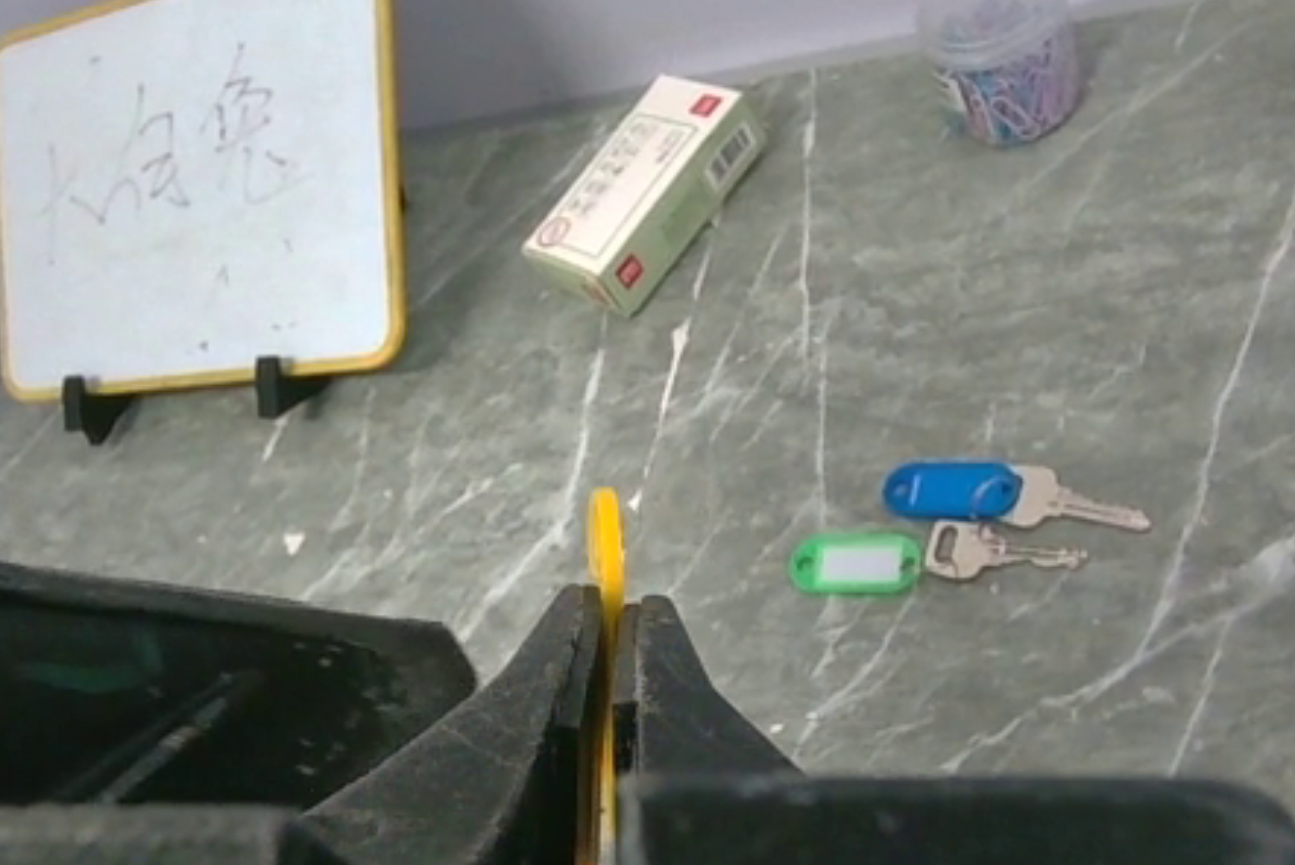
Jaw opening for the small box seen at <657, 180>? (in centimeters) Something like 6.0 centimeters.
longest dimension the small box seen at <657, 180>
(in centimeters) I'd put the small box seen at <657, 180> at 11.5 centimeters.
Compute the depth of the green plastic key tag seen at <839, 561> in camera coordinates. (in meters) The depth is 0.414 meters.
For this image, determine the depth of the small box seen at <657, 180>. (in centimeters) Depth: 51.5 centimeters.
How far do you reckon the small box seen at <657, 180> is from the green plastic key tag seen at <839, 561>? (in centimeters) The distance is about 20.3 centimeters.
